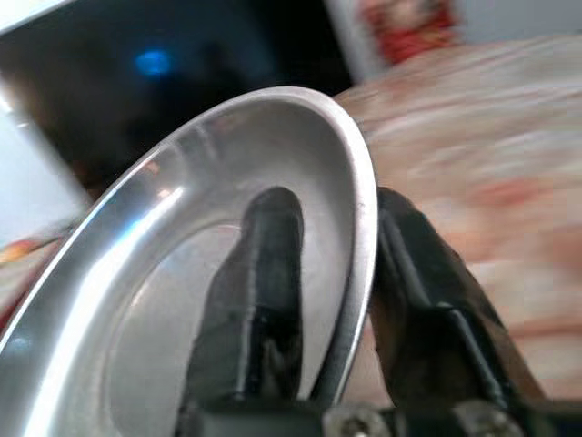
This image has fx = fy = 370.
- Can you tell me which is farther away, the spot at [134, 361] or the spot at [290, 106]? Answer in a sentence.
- The spot at [134, 361] sits farther back.
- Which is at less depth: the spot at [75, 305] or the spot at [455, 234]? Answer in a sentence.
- The closer one is the spot at [75, 305].
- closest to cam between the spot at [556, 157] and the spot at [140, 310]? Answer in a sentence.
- The spot at [140, 310] sits closer.
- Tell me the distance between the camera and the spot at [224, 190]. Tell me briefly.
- Somewhere near 18.6 centimeters.
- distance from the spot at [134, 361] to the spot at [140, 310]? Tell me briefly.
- Estimated: 2.7 centimeters.
